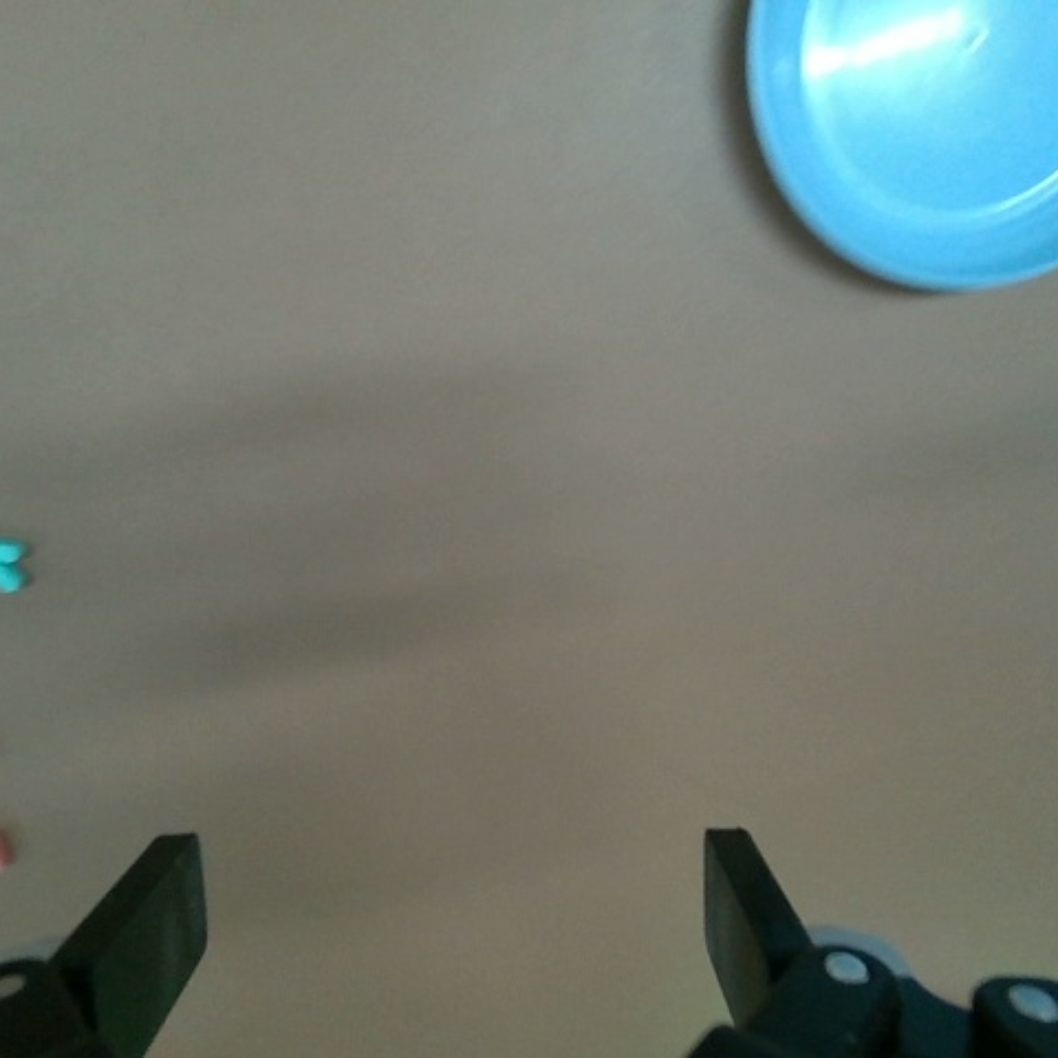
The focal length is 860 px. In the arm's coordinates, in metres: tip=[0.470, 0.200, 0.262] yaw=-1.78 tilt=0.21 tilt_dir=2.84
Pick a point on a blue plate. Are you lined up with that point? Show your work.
Blue plate: pixel (964, 144)
Where the gripper would land: (495, 482)
Gap right in the picture ≈ 0.203 m
Gap up in the picture ≈ 0.150 m
Picture right, in the arm's axes = (cos(yaw), sin(yaw)) = (cos(-1.78), sin(-1.78)) = (-0.208, -0.978)
Picture up, in the arm's axes = (-sin(yaw), cos(yaw)) = (0.978, -0.208)
Move = gap right × picture right + gap up × picture up = 0.203 × (-0.208, -0.978) + 0.150 × (0.978, -0.208) = (0.104, -0.230) m
Target = tip + move = (0.470, 0.200) + (0.104, -0.230) = (0.574, -0.030) m
Distance to move = √(0.104² + (-0.230)²) = 0.252 m
Lined up (within 0.02 m)? 0.252 ≥ 0.02, so no
